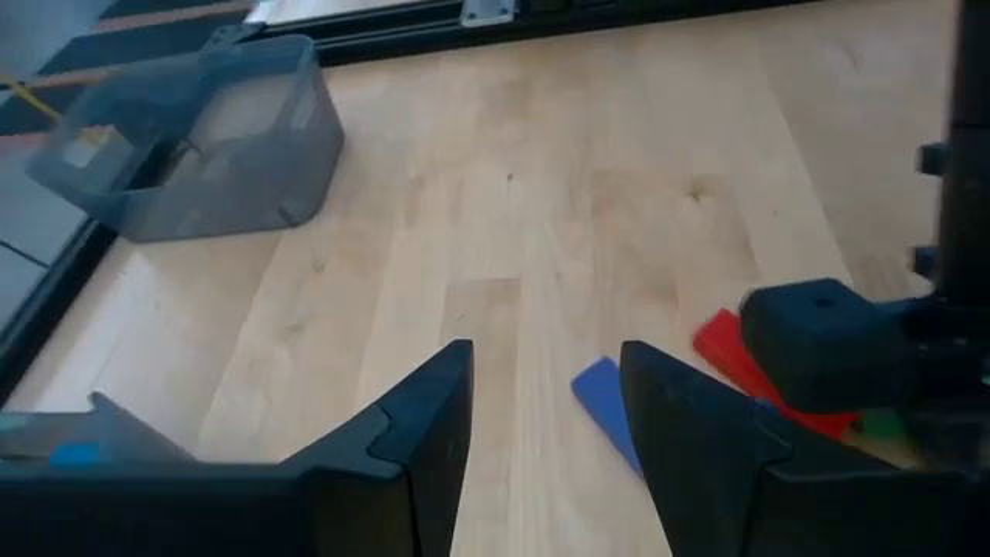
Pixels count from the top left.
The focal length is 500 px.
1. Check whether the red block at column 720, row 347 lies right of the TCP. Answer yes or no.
yes
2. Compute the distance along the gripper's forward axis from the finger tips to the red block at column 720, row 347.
13.4 cm
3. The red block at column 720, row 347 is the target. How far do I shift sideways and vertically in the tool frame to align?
right 10.3 cm, down 6.2 cm
